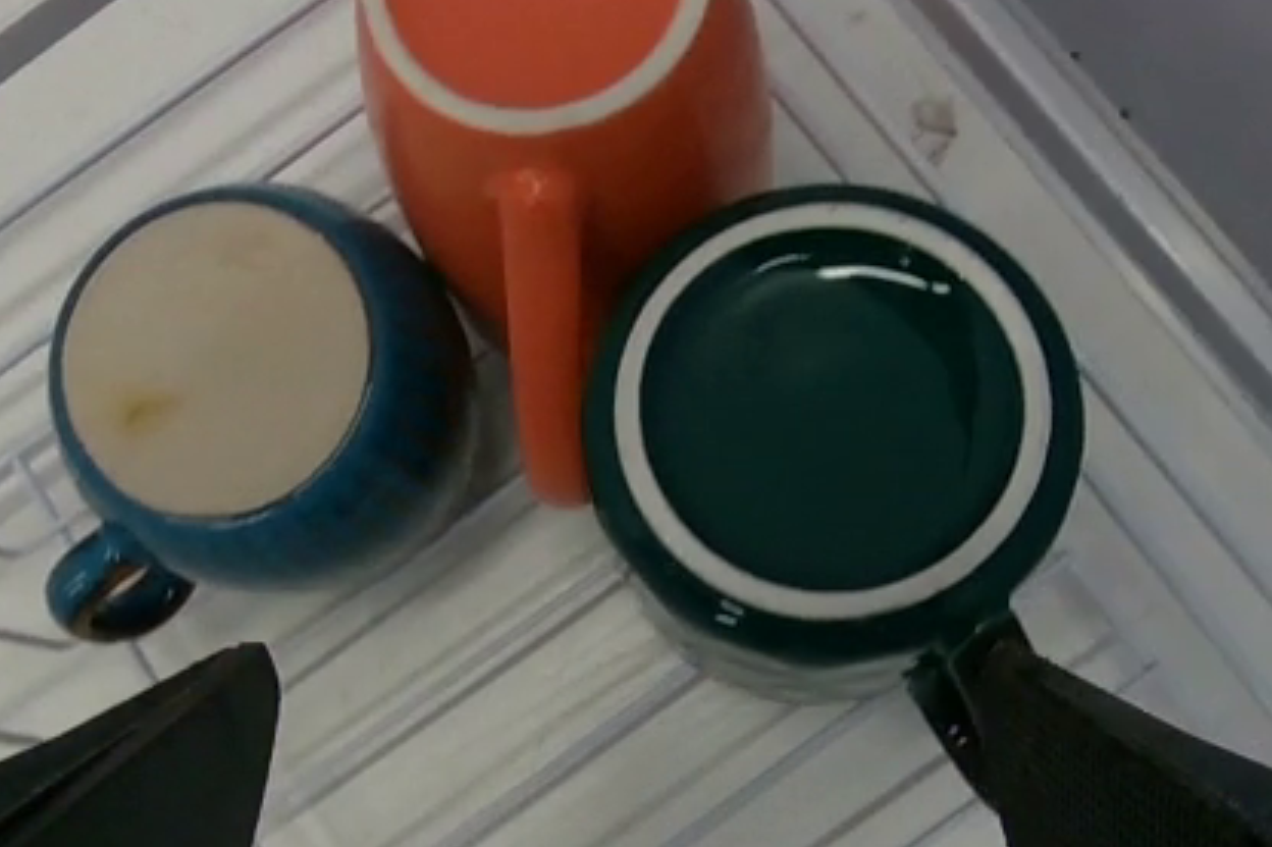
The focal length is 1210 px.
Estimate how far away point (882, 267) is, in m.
0.195
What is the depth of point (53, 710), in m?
0.309
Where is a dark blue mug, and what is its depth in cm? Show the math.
Pixel: (255, 353)
Endpoints: (53, 414), (469, 414)
Size in the image = 469 - 53 = 416 px
True size ≈ 8.0 cm
Distance = focal length * true size / size in the image = 1210 * 8.0 / 416 = 23.3 cm
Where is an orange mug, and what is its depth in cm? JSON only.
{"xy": [561, 50], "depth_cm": 18.9}
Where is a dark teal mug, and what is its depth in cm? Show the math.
Pixel: (833, 399)
Endpoints: (709, 217), (961, 647)
Size in the image = sqrt((961 - 709)^2 + (647 - 217)^2) = 498 px
True size ≈ 8.1 cm
Distance = focal length * true size / size in the image = 1210 * 8.1 / 498 = 19.7 cm
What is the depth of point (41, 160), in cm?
33.3
